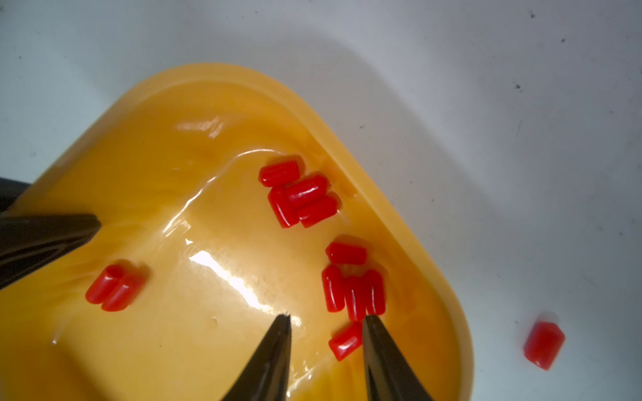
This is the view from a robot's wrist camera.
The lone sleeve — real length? Approx. 26 mm
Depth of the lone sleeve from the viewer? Approx. 131 mm
